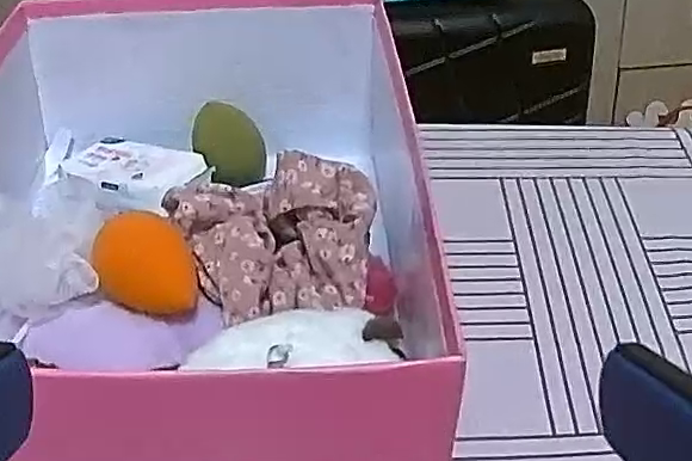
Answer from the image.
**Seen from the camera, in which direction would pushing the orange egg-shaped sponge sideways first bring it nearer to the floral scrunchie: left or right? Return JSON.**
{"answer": "right"}

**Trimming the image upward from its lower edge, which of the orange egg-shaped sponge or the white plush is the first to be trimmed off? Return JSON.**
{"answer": "the white plush"}

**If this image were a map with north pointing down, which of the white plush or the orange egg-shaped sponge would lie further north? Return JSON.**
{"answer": "the white plush"}

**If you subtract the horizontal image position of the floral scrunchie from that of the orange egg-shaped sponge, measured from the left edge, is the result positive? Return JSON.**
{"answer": "no"}

